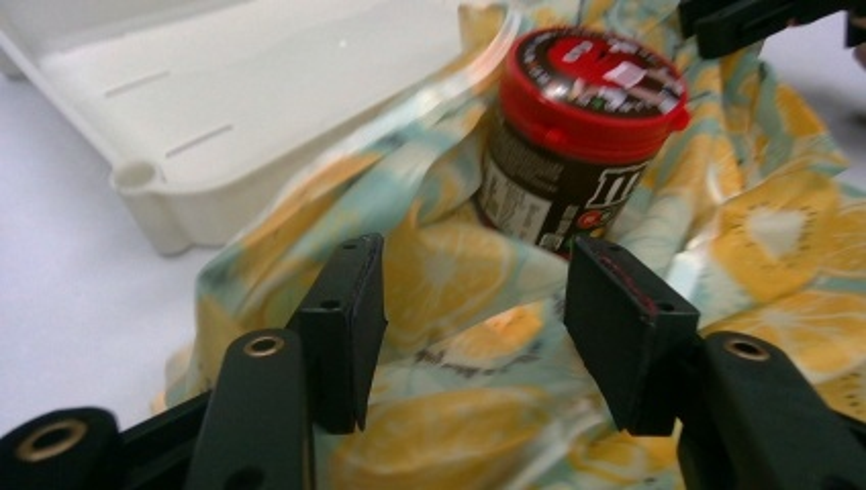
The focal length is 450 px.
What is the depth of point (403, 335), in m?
0.142
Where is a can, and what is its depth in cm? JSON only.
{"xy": [591, 107], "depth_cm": 14.3}
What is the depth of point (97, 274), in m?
0.171
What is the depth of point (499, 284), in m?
0.145
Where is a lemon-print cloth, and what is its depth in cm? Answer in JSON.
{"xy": [740, 221], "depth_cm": 19.3}
